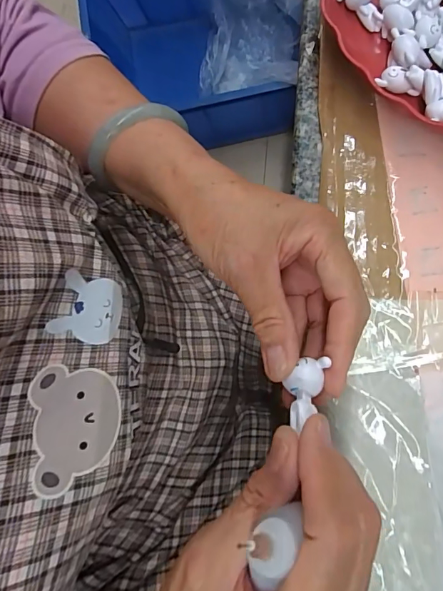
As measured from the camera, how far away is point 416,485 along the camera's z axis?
9.98 inches

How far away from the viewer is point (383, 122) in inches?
10.12

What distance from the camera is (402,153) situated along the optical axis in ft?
0.84

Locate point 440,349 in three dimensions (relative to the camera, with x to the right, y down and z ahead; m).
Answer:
(0.140, 0.033, 0.249)

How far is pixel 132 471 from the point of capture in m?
0.35

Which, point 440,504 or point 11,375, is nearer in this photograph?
point 11,375

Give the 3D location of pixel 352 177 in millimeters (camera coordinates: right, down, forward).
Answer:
(92, -83, 266)

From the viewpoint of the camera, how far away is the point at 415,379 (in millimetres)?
255

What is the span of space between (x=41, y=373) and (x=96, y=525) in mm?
77

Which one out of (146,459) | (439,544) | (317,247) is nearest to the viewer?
(317,247)

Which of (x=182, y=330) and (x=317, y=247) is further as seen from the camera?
(x=182, y=330)

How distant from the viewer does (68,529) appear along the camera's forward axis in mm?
221

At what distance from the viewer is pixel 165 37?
1141mm

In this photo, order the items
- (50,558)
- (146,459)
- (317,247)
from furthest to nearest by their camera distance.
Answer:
(146,459) → (50,558) → (317,247)

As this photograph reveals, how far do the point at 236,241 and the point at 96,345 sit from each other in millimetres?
86

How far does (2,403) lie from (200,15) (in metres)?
1.17

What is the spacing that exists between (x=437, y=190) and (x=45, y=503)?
0.877 feet

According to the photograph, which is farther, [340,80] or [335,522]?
[340,80]

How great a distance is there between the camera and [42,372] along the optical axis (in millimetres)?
216

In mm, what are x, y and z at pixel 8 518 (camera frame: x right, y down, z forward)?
(-77, 81, 208)

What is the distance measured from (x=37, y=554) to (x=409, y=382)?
0.20 m

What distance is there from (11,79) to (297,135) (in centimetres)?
18.6

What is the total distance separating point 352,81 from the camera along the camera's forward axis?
10.33 inches
